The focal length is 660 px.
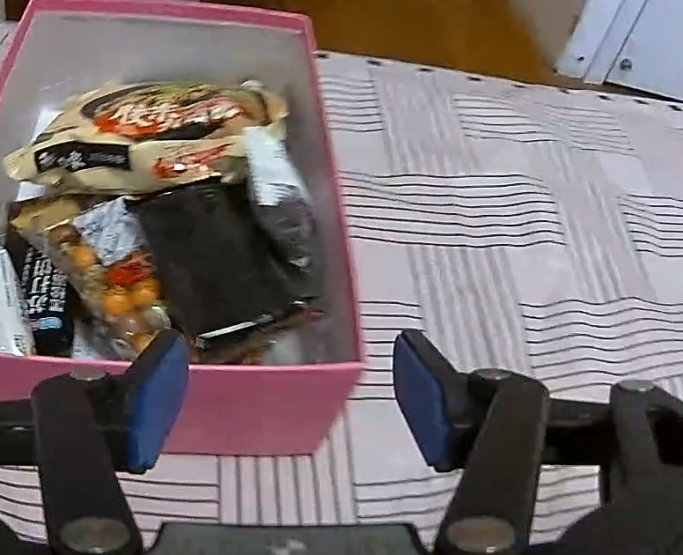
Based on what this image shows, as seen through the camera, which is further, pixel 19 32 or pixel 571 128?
pixel 571 128

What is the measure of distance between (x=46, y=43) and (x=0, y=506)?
1.062 ft

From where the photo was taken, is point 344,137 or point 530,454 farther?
point 344,137

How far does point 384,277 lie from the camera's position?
46.3cm

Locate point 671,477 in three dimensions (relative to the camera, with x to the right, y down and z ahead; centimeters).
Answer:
(4.0, 2.5, 6.9)

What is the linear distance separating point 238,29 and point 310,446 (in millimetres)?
297

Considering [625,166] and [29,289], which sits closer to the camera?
[29,289]

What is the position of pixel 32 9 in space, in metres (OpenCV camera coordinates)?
(-0.217, -0.185, 0.397)

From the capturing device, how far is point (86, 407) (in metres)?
0.089

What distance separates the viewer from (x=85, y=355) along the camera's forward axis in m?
0.362

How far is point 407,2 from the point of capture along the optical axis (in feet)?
5.222

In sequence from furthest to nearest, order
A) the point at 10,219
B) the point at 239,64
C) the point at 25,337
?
the point at 239,64, the point at 10,219, the point at 25,337

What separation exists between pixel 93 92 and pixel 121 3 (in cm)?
8.0

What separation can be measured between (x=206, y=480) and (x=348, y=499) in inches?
3.17

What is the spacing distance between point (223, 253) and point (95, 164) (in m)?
0.111

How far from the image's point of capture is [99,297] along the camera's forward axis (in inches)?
13.13

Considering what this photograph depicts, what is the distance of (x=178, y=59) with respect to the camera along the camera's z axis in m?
0.466

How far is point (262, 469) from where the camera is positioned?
363 mm

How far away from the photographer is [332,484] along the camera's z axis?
36.6cm

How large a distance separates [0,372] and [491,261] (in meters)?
0.357

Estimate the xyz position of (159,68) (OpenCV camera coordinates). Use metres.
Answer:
(-0.138, -0.158, 0.469)

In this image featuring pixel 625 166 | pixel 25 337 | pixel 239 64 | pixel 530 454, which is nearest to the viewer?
pixel 530 454

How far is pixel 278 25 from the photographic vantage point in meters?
0.455
